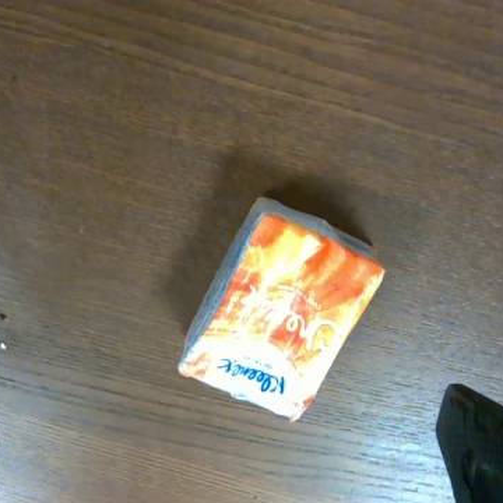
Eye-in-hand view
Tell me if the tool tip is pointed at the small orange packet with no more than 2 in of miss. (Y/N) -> Y
